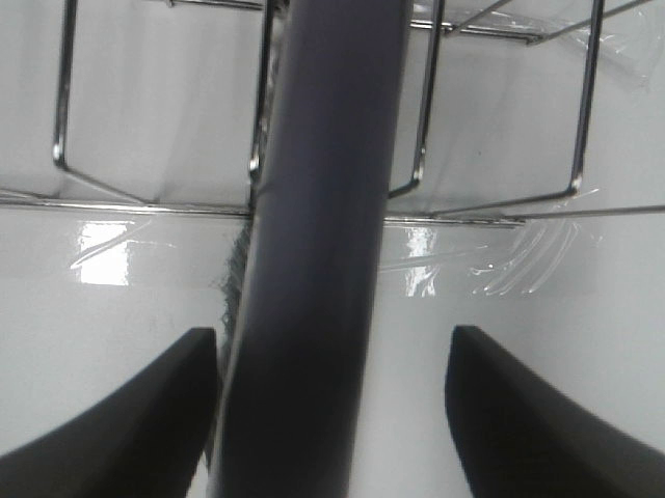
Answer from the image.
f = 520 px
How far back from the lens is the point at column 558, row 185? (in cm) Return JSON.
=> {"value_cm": 21.6}
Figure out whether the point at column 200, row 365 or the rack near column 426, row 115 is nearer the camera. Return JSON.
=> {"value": "point at column 200, row 365"}
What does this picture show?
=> A blurry, long dark grey object is held close to the camera in front of a metal wire rack and a pale, shiny surface, with two dark gripper tips at the bottom.
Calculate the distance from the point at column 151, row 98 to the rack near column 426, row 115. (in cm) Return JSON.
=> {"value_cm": 10.5}
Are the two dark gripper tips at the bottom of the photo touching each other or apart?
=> They are apart, with a gap between them.
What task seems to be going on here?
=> Handling a long dark object near a wire rack
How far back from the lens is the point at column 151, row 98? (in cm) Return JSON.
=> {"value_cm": 19.4}
